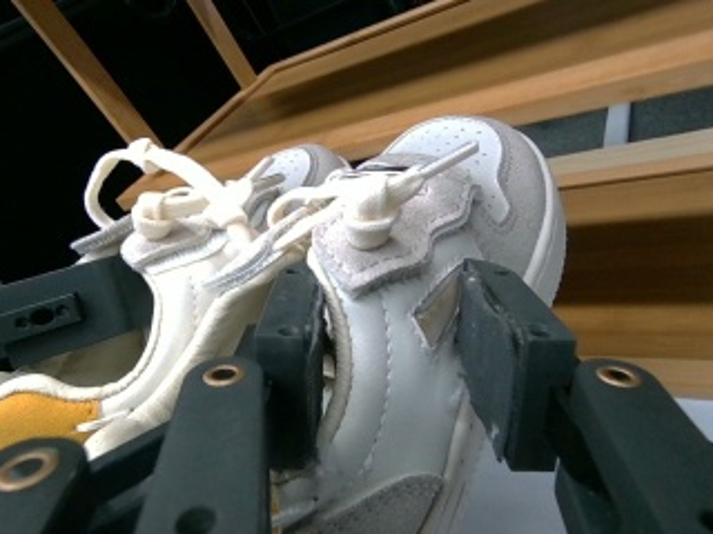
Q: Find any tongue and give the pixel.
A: column 370, row 228
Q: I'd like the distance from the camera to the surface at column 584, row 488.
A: 6.6 centimetres
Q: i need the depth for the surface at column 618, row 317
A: 31.6 centimetres
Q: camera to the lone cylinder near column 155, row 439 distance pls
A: Lone cylinder not found
